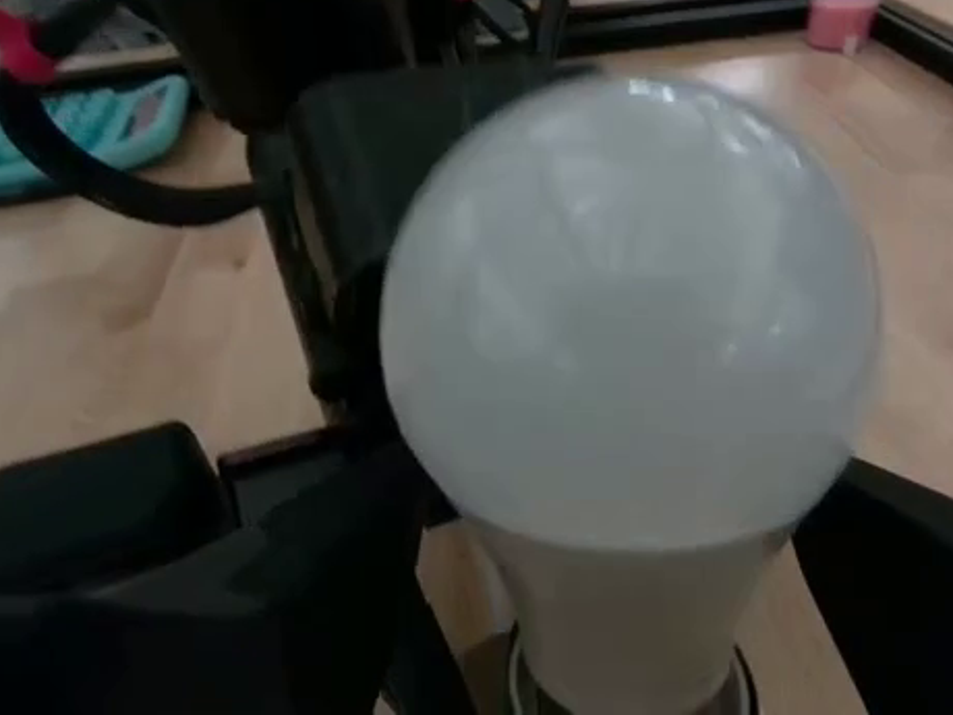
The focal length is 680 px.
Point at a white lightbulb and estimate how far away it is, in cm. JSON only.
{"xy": [628, 289], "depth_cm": 6.4}
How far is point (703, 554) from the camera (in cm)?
7.1
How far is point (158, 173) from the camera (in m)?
0.46
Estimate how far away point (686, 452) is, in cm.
6.6
